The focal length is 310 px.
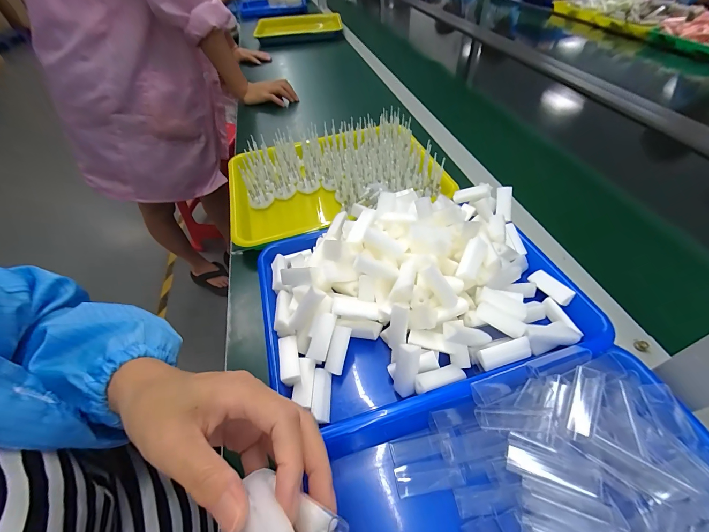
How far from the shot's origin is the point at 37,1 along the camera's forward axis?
24.54 inches

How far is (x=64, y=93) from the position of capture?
2.137 feet

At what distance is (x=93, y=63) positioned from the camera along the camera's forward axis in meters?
0.628

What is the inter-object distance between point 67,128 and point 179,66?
30.5 centimetres

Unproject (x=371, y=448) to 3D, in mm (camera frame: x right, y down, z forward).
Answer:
(15, 157, 264)

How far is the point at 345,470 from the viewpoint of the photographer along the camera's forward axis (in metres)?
0.255

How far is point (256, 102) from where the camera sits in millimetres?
768

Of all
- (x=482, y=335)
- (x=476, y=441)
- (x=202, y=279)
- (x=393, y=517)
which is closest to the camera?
(x=393, y=517)

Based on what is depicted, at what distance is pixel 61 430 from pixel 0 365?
5.5 centimetres

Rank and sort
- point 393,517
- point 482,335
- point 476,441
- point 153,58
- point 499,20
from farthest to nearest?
point 499,20 → point 153,58 → point 482,335 → point 476,441 → point 393,517

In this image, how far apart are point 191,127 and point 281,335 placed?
72.5 cm

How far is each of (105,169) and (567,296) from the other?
1.006m

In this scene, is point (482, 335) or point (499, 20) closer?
point (482, 335)

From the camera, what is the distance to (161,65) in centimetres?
66.9

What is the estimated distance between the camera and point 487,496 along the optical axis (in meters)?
0.234

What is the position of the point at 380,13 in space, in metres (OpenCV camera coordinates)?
(0.175, -1.706, 2.061)

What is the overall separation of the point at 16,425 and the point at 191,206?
126.8cm

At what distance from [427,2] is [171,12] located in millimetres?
1475

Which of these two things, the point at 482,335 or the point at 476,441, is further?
the point at 482,335

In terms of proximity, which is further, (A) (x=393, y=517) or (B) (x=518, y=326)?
(B) (x=518, y=326)

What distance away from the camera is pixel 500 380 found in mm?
264

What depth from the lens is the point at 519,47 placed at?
1308mm

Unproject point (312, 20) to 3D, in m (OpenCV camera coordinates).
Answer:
(-0.152, -0.900, 1.120)
